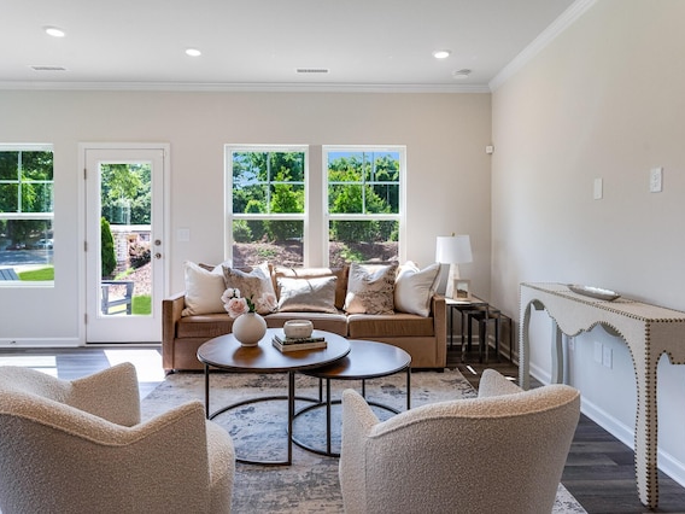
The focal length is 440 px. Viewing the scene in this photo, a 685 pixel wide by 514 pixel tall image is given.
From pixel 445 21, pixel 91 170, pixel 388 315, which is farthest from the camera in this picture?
pixel 91 170

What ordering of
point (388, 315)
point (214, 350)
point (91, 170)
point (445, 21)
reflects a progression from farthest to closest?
point (91, 170) → point (388, 315) → point (445, 21) → point (214, 350)

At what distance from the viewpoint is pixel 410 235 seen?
454cm

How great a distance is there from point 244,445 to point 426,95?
144 inches

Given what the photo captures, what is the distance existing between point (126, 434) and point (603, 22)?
3207 mm

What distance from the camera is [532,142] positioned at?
360 centimetres

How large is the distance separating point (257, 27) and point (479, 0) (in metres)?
1.53

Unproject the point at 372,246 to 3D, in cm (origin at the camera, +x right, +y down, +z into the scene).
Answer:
(31, -11, 464)

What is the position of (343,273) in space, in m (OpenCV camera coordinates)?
(0.01, 0.16, 4.27)

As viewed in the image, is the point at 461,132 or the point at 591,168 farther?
the point at 461,132

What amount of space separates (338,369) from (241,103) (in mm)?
3201

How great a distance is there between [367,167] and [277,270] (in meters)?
1.44

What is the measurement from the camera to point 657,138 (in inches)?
86.7

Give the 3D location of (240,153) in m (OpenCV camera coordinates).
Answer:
(-1.06, -1.07, 4.57)

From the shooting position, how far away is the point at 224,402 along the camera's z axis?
3012 millimetres

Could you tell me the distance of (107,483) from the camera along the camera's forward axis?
1071 millimetres

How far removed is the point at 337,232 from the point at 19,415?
373 centimetres

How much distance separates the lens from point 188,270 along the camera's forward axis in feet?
12.8

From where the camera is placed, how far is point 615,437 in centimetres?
252

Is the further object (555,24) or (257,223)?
(257,223)

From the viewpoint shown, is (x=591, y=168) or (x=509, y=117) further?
(x=509, y=117)

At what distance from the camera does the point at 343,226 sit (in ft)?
15.1

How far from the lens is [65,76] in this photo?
4.20 meters
